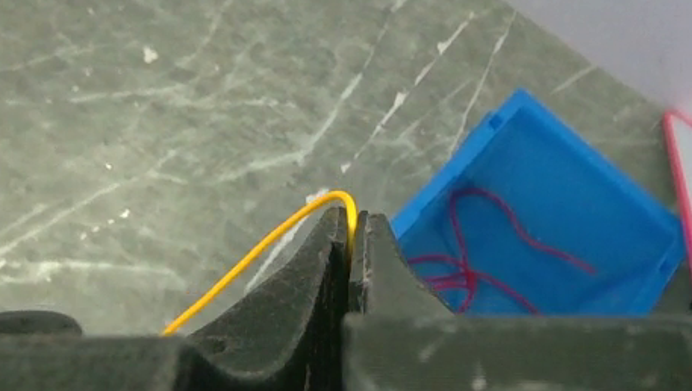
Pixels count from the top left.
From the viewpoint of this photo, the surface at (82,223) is 46.7 centimetres away.
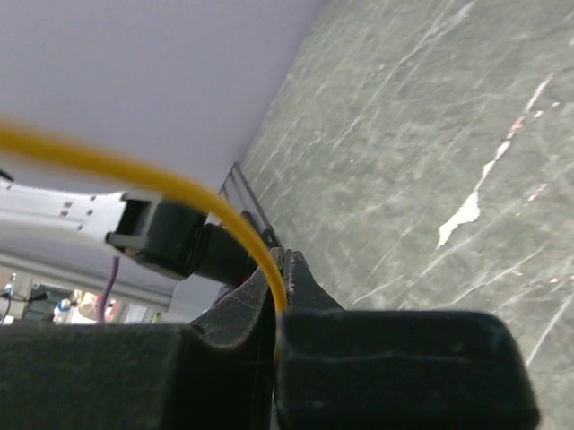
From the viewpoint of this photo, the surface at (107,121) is 64.5 centimetres away.
